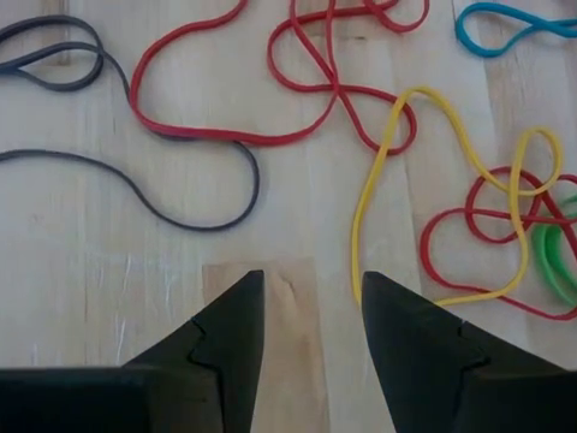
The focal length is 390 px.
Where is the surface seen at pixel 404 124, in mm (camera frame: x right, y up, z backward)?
(50, 40, -169)

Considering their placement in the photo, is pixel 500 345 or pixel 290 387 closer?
pixel 500 345

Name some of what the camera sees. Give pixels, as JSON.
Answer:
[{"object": "yellow band", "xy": [370, 187]}]

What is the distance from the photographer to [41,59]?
0.472 ft

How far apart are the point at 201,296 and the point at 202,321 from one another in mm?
73

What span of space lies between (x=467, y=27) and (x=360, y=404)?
0.567 ft

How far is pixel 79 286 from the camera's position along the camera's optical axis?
0.136m

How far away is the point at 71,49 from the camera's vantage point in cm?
14.7

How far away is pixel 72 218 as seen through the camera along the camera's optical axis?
0.139 meters

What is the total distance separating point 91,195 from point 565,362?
0.673 ft

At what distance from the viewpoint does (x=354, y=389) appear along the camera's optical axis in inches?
5.87

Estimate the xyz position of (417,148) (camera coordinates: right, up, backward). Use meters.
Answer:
(0.055, 0.029, -0.168)

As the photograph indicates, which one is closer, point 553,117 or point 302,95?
point 302,95

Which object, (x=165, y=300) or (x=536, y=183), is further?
(x=536, y=183)

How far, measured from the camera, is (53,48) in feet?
0.472

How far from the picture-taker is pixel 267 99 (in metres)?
0.159

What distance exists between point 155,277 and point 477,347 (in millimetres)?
111

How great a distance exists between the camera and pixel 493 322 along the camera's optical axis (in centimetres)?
16.4
